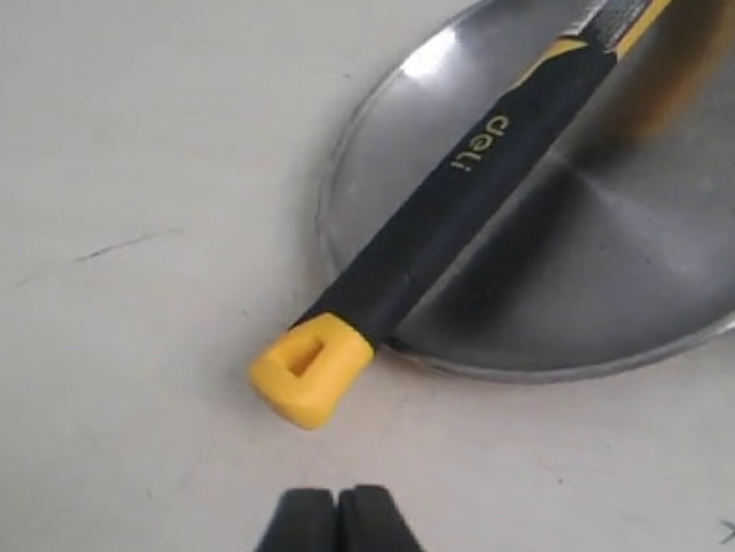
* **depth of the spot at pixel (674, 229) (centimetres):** 32.2
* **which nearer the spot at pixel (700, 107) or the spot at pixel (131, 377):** spot at pixel (700, 107)
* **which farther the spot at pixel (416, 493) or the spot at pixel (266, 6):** spot at pixel (266, 6)
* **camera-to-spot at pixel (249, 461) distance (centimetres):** 34.2
